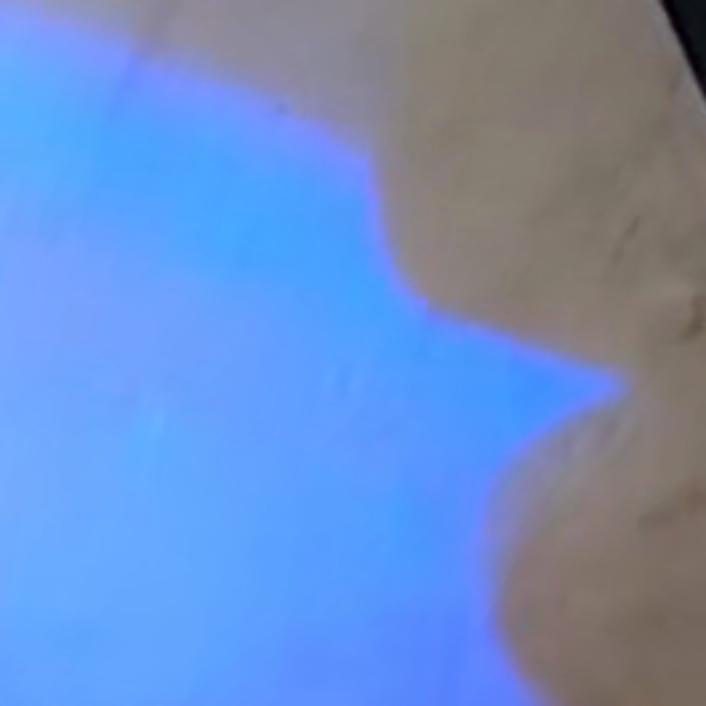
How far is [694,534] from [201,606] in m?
0.084

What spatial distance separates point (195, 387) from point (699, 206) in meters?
0.090

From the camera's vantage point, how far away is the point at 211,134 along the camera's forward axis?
28.3cm

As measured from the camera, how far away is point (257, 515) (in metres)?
0.285

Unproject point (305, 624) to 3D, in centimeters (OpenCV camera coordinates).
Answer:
(-0.8, 4.5, 28.6)

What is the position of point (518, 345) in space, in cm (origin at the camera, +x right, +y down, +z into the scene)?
(2.8, -0.1, 28.8)

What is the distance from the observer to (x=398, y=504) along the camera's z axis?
28.7 cm

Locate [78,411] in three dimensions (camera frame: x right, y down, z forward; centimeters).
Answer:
(-4.5, 1.0, 28.3)

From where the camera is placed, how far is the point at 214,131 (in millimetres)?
283

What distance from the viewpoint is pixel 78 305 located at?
0.282 metres

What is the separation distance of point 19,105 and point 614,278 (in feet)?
0.338

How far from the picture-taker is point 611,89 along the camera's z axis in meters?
0.290

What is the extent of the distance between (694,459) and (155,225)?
0.099 m

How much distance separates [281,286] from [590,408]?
0.056 metres

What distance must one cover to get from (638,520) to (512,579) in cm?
2.4

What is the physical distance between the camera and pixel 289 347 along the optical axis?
0.936 feet

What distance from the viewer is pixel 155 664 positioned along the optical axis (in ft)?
0.931

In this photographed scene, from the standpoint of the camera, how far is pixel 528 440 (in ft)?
0.951
